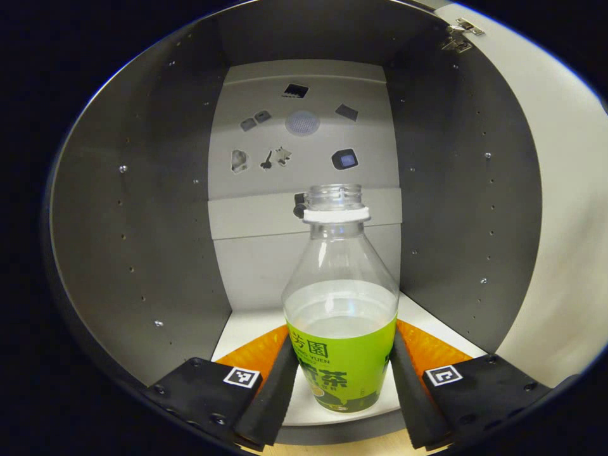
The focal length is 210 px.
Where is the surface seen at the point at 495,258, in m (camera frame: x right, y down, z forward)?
(0.203, 0.039, 0.143)

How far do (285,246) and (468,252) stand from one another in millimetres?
275

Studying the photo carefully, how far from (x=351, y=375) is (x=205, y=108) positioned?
446 millimetres

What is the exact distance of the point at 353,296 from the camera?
87 mm

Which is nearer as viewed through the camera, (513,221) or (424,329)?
(513,221)

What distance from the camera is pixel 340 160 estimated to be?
34.4 cm

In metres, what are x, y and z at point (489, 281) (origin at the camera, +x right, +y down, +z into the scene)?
(0.206, 0.072, 0.150)

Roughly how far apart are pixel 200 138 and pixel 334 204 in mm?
319

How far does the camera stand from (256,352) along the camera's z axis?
9.7cm

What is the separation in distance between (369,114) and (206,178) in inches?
13.52

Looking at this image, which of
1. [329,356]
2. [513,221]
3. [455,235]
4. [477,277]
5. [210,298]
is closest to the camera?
[329,356]

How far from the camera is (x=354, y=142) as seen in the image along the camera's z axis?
0.343 metres

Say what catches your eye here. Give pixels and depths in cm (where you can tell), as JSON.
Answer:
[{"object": "white shelf", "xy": [247, 324], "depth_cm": 30.7}, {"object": "clear bottle", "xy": [340, 316]}, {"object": "grey cabinet", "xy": [141, 209]}, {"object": "cabinet door", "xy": [572, 221]}]

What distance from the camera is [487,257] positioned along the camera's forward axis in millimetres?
155

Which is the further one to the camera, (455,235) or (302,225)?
(302,225)

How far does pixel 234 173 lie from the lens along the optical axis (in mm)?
337

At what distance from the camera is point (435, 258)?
0.258 m

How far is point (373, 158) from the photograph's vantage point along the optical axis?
0.345 m
